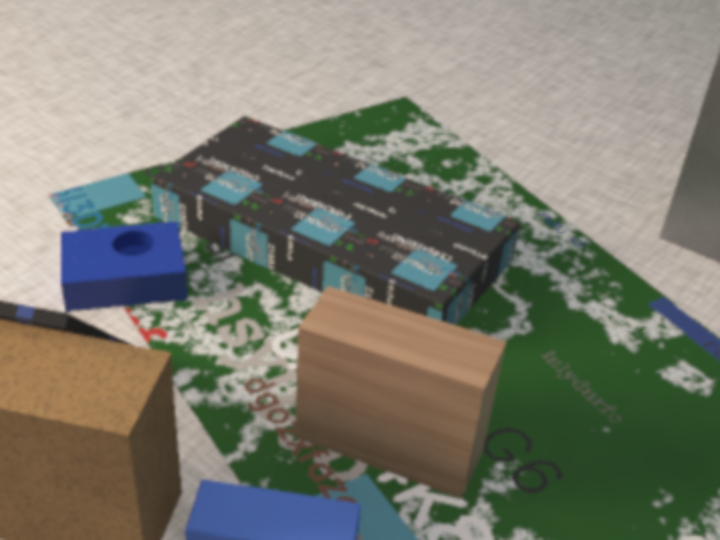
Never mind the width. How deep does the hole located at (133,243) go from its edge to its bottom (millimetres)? 10
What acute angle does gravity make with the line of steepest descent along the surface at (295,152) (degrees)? 90
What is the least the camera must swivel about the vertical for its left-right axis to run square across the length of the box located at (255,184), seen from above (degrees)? 61
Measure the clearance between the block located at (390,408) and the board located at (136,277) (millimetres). 93
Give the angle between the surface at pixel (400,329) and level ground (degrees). 0
